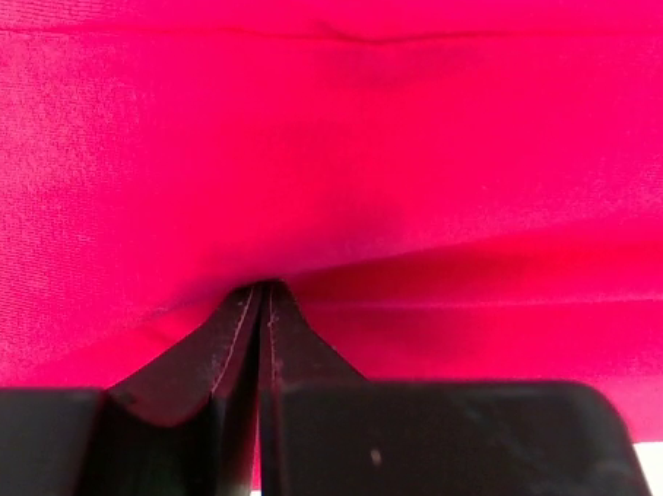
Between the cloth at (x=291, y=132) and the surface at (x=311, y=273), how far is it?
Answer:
Around 0.037 metres.
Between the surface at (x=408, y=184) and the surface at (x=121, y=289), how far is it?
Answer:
Around 0.073 metres.
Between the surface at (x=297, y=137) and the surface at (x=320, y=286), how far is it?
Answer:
Around 0.040 metres.
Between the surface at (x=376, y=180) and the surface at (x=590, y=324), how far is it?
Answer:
Around 0.079 metres.
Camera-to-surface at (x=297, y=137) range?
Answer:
Approximately 0.129 metres.
